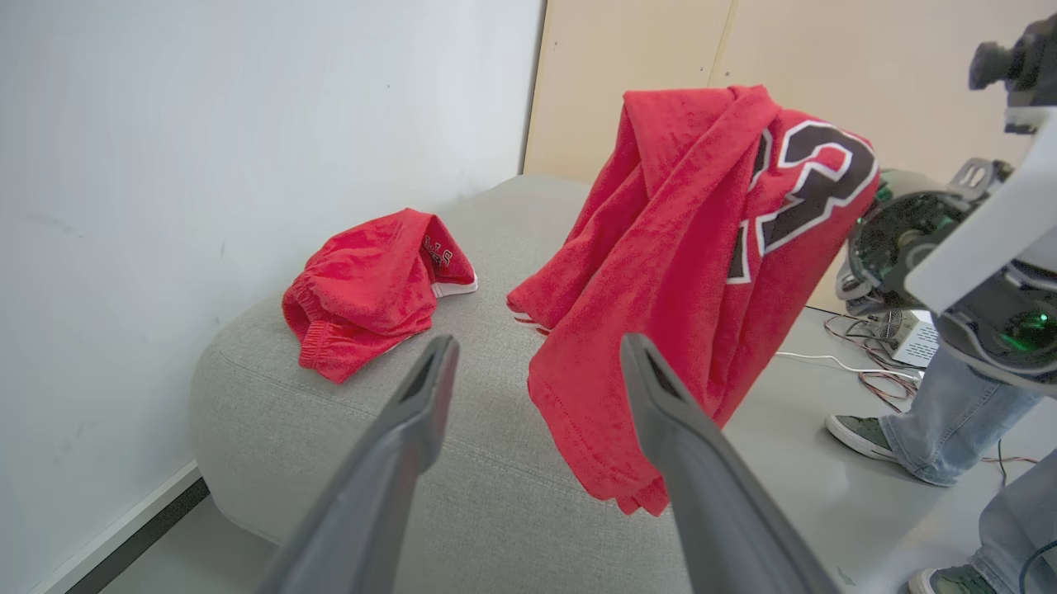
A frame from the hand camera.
Would the clothing seen at (391, 265) be narrow enough to fit between fingers spread 5 in apart?
Answer: No
Moving the shoe seen at (853, 430) horizontally to reach the clothing seen at (391, 265): right or left?
Answer: Left
Does the shoe seen at (853, 430) need to move down or up in the image so that it reaches the clothing seen at (391, 265)?
Answer: Up
Depth from the camera, the shoe seen at (853, 430) as reference: is the clothing seen at (391, 265) farther or closer?
Answer: Closer
